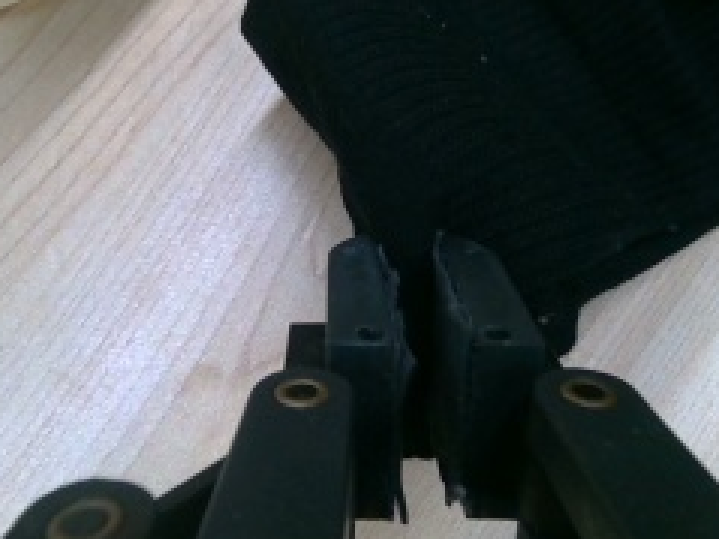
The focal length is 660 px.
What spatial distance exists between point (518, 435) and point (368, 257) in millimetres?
31

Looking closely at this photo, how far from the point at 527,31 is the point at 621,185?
0.153ft

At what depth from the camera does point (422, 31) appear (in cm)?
10.5

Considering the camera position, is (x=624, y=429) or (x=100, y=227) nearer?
(x=624, y=429)

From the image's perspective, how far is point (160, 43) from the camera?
16.0cm

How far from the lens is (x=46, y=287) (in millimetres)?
152

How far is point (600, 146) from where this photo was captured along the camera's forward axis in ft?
0.51

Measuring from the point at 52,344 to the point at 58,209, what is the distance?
32 millimetres

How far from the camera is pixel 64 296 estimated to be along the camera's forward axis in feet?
0.50

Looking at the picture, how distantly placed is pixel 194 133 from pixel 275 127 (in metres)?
0.02

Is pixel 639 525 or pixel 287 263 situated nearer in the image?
pixel 639 525

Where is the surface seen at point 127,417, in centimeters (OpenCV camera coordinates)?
(-5.4, 3.4, 15.1)

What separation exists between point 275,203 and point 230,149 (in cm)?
1.8

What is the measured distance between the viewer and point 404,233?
9.5 cm

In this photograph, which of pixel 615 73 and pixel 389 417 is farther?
pixel 615 73

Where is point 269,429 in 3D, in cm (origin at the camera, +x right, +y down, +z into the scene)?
(-0.9, 1.5, 6.3)

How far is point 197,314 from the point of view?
155mm

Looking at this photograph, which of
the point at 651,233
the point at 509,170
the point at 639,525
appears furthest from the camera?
the point at 651,233

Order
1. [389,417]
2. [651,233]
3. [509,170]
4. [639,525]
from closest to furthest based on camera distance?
[639,525] < [389,417] < [509,170] < [651,233]

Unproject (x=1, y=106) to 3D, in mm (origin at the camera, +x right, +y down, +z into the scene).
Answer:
(-88, -40, 155)

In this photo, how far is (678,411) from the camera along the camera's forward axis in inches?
6.38

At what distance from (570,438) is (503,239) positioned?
0.04 metres

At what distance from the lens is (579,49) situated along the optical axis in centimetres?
15.7
